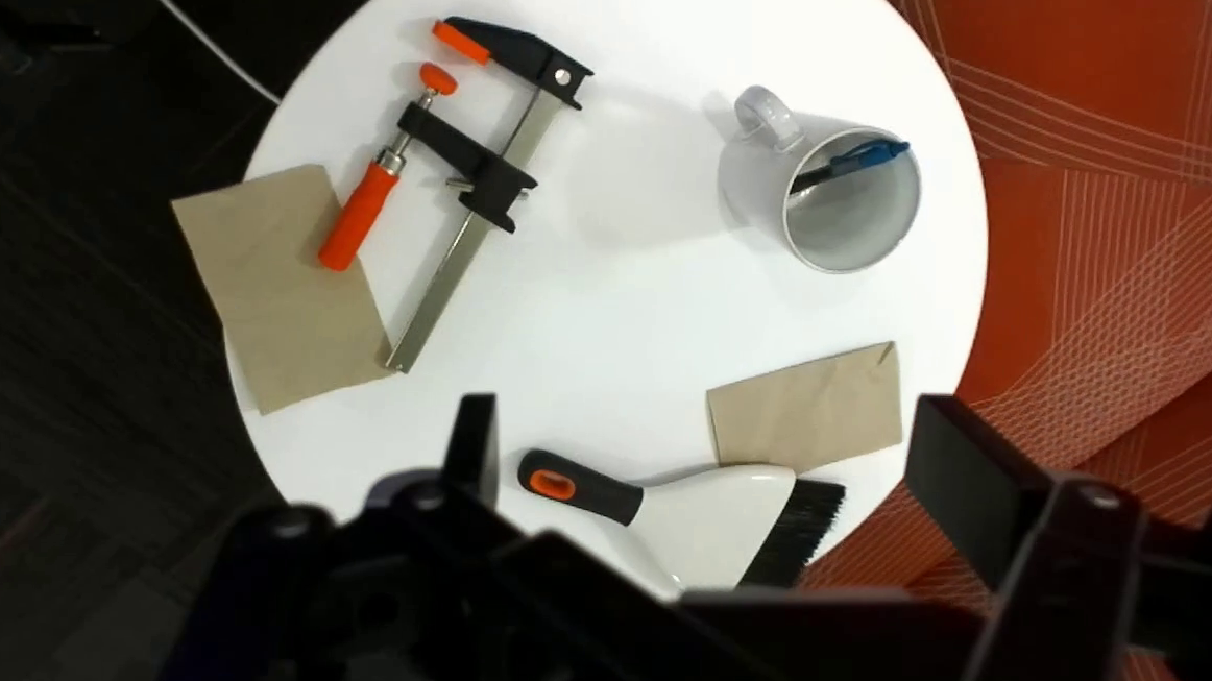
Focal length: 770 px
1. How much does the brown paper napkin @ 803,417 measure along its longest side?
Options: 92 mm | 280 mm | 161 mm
161 mm
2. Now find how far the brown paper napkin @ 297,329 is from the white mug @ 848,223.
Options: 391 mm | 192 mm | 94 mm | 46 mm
391 mm
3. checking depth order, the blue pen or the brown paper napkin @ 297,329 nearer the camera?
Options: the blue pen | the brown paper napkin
the blue pen
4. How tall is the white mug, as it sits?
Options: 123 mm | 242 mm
123 mm
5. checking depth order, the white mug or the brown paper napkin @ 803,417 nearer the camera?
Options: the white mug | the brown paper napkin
the white mug
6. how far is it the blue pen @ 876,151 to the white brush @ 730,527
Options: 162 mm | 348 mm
348 mm
